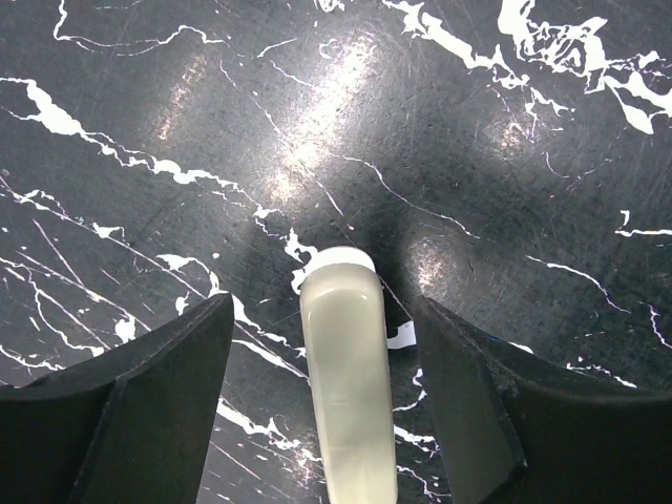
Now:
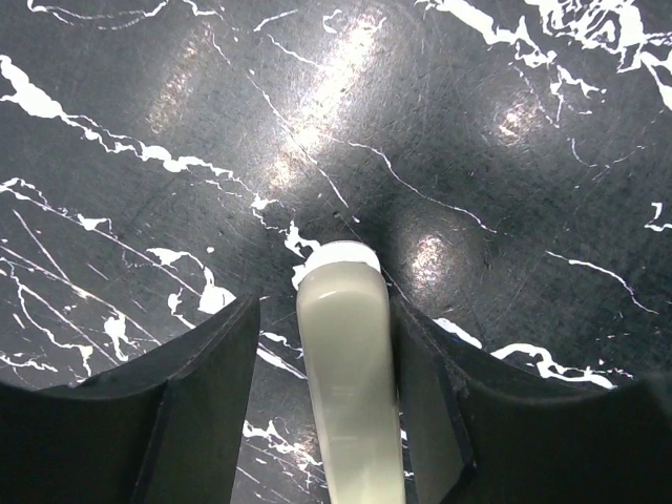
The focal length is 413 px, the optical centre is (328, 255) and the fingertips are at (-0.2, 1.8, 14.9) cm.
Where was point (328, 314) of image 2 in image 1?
[325, 310]
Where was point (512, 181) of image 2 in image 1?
[493, 191]
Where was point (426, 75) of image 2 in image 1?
[413, 96]
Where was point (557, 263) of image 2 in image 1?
[536, 266]
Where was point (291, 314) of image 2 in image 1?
[291, 315]
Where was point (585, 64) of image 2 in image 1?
[555, 86]
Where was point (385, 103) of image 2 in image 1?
[376, 121]
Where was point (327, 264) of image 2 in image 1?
[325, 265]
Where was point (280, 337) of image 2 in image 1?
[281, 337]
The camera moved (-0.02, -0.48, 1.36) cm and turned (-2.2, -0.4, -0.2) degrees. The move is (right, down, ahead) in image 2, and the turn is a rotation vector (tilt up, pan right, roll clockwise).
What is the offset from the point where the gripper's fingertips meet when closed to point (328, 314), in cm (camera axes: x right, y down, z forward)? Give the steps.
In image 1: (325, 310)
Lens distortion: small
Without the rotation = (325, 310) rotated by (2.2, 0.4, 0.2) degrees = (328, 294)
Shift in y = 294 - 314 = -20 px
Pixels from centre = 294 - 255 = 39 px
Depth = (focal length × move down - pixels from centre × move ahead) / shift = (413 × (-0.48) - 39 × 1.36) / (-20) = (-198.24 - 53.04) / (-20) = -251.28 / (-20) = 12.6 cm
Right of the camera = (x - centre x) × depth / focal length = (328 - 328) × 12.6 / 413 = 0.0 cm
Down from the camera = (y - centre y) × depth / focal length = (314 - 255) × 12.6 / 413 = 1.8 cm
Offset = (right, down, depth) - fingertips = (0.0, 1.8, 12.6) - (-0.2, 1.8, 14.9) = (0.2, 0.0, -2.3) cm
Would closing now pinch that exact spot? maybe
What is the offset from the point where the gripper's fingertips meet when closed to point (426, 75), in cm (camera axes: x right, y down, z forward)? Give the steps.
In image 1: (413, 96)
Lens distortion: small
Without the rotation = (413, 96) rotated by (2.2, 0.4, 0.2) degrees = (418, 78)
Shift in x = 418 - 426 = -8 px, too small to triangulate
Depth by eye ≈ 15.2 cm
Right of the camera = (x - centre x) × depth / focal length = (426 - 328) × 15.2 / 413 = 3.6 cm
Down from the camera = (y - centre y) × depth / focal length = (75 - 255) × 15.2 / 413 = -6.6 cm
Offset = (right, down, depth) - fingertips = (3.6, -6.6, 15.2) - (-0.2, 1.8, 14.9) = (3.8, -8.4, 0.3) cm
Would closing now pinch that exact spot? no
